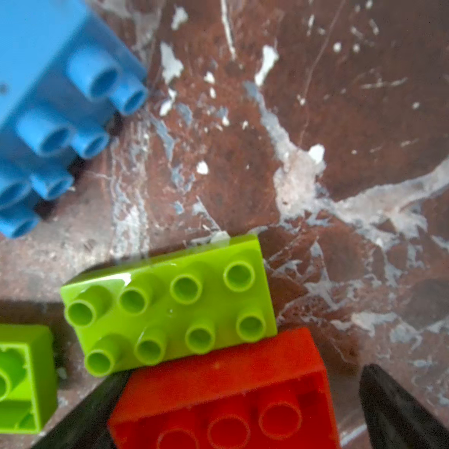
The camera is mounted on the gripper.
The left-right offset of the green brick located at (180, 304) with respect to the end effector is 0.8 in to the left.
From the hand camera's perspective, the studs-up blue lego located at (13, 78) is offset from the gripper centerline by 3.5 in up.
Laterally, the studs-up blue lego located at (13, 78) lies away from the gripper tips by 1.6 in to the left.
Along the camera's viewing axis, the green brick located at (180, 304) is 3.1 in out.
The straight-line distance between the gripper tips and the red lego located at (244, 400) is 0.7 in.
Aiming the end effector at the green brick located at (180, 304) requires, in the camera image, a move up.
